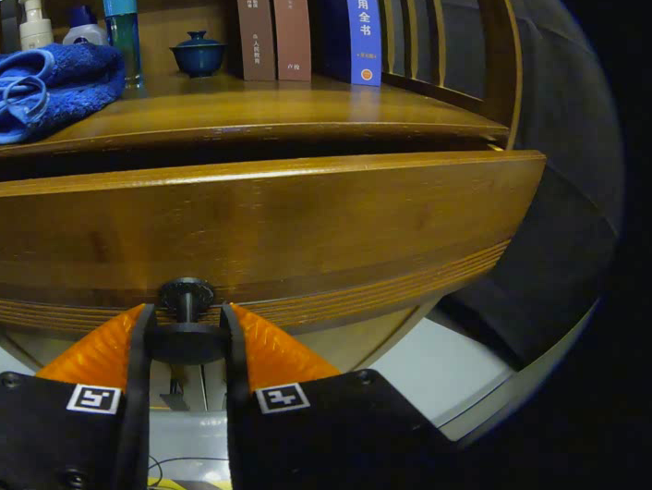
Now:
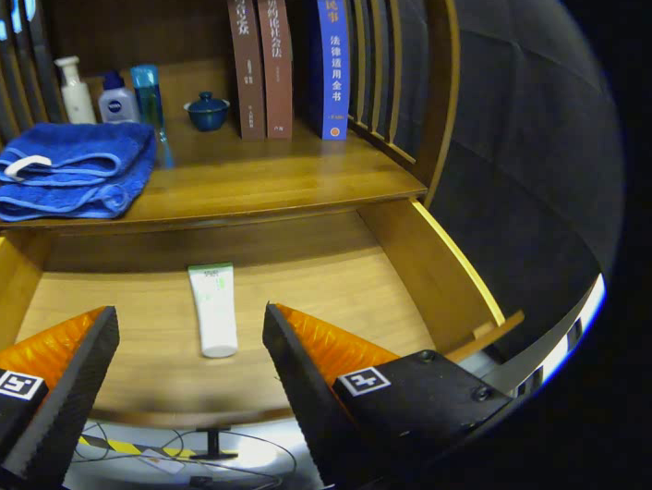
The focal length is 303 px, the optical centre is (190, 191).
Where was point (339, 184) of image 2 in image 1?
[399, 113]
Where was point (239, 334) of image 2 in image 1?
hidden
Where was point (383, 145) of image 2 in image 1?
[432, 88]
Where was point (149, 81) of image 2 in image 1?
[124, 10]
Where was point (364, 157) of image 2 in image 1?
[407, 97]
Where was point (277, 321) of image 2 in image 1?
on the gripper
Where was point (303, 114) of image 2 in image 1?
[324, 65]
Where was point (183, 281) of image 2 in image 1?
hidden
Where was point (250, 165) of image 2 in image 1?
[259, 94]
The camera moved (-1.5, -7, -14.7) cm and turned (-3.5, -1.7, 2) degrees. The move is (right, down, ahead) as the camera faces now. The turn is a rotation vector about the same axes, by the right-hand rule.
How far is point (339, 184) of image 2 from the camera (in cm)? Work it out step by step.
In image 1: (399, 113)
Lens distortion: too large to triangulate
Estimated depth ~ 30.9 cm
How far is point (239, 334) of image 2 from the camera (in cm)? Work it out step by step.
In image 1: hidden, so can't triangulate
Estimated depth ~ 28.6 cm
